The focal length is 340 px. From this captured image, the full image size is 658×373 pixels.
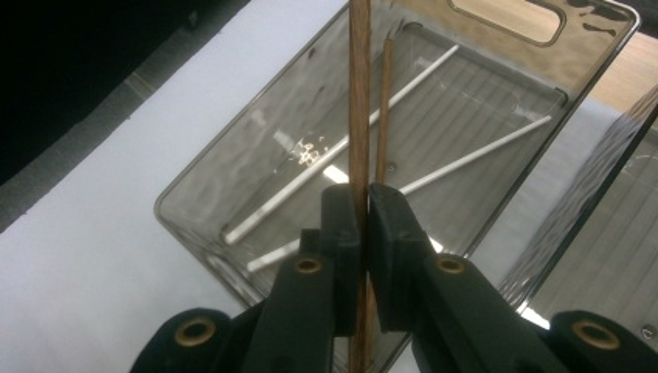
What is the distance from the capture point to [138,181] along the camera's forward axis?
297 millimetres

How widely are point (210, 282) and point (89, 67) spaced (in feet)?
3.67

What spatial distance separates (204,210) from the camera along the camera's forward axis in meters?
0.24

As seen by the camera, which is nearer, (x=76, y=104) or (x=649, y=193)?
(x=649, y=193)

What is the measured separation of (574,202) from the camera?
0.19m

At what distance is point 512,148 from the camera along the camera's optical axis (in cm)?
24.8

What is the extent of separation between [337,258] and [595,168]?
0.681 ft

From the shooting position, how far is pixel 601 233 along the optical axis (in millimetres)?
218

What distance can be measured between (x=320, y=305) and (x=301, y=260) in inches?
0.51

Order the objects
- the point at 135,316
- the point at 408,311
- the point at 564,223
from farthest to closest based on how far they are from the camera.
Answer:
the point at 135,316 → the point at 564,223 → the point at 408,311

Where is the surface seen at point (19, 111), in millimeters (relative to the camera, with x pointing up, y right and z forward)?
(221, -903, 980)

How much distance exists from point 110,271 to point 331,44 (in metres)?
0.25

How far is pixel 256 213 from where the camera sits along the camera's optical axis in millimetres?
257

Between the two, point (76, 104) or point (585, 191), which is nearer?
point (585, 191)

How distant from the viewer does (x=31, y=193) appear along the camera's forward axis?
3.604 feet

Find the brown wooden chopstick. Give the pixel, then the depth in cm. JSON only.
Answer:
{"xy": [357, 94], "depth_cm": 9.0}

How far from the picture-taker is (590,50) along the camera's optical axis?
0.22 meters

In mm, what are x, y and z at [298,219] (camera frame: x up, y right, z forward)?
(-25, -23, 256)
